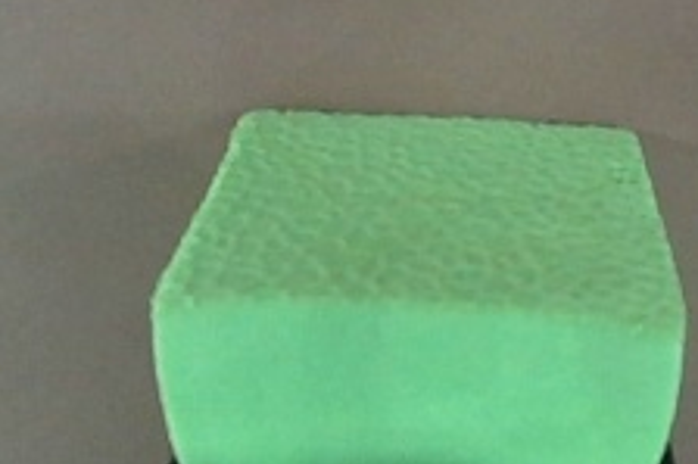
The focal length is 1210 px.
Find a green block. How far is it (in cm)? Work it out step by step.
Position in the image: (419, 316)
Endpoints: (168, 415), (669, 435)
Size in the image = √((669 − 168)² + (435 − 415)²) = 501 px
Actual size ≈ 5.6 cm
Depth = focal length × actual size ÷ size in the image = 1210 × 5.6 ÷ 501 = 13.5 cm
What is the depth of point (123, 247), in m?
0.188
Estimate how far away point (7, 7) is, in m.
0.174
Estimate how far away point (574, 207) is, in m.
0.156
